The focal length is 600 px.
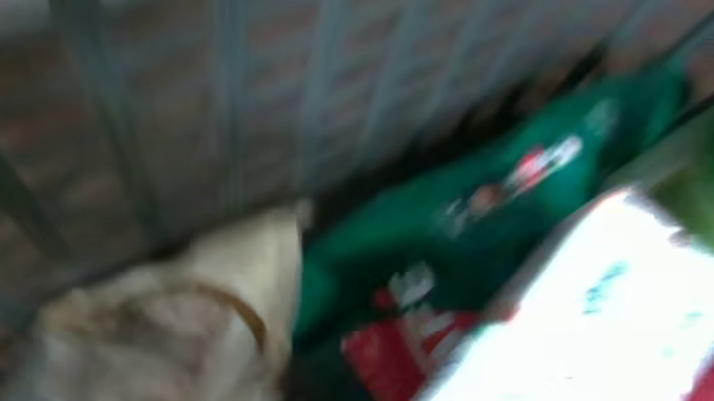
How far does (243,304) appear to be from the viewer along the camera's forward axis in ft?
0.87

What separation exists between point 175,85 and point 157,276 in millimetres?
124

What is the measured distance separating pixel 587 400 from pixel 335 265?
5.42 inches

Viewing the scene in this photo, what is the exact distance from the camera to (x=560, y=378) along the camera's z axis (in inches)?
7.65

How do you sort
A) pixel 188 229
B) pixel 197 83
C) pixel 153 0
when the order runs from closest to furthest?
pixel 153 0, pixel 197 83, pixel 188 229

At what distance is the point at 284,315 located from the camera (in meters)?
0.28

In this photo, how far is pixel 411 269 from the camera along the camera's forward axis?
294mm

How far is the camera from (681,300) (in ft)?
0.68

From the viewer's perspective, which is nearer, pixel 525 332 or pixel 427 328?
pixel 525 332

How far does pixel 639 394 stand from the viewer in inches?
7.91

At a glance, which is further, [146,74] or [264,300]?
[264,300]

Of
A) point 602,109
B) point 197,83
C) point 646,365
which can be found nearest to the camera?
point 197,83

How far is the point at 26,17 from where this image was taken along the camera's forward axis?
12.7 cm

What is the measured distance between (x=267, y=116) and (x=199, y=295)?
9.5cm

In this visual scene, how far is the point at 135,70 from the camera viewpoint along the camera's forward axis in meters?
0.16

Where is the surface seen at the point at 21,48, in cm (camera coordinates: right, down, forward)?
(-7.7, -3.5, 13.3)

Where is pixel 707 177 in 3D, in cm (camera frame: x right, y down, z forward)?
(12.3, -0.8, 22.2)

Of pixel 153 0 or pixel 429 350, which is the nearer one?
pixel 153 0

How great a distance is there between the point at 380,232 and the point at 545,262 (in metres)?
0.11

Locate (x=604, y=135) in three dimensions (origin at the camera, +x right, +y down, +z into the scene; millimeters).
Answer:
(117, -30, 298)

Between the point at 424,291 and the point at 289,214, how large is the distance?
0.08 meters

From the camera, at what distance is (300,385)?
0.30 metres

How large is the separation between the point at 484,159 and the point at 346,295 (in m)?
0.10
